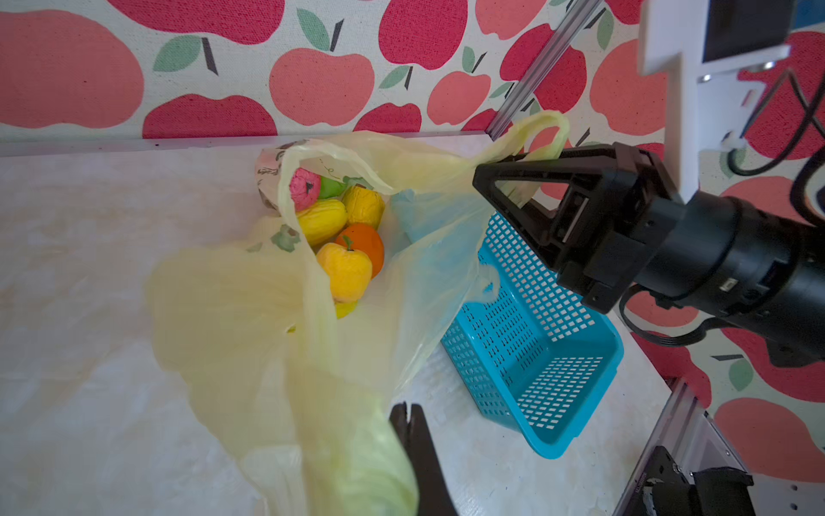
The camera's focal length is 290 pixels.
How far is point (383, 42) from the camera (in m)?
0.488
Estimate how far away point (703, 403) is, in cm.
62.4
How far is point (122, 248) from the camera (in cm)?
32.7
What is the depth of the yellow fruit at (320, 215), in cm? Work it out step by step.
True span ≈ 3.7 cm
Endpoints: (315, 204), (332, 236)
Span in the image = √((332 − 315)² + (236 − 204)²) = 36 px
Depth = focal length × true span / span in the image = 290 × 3.7 / 36 = 29.8 cm
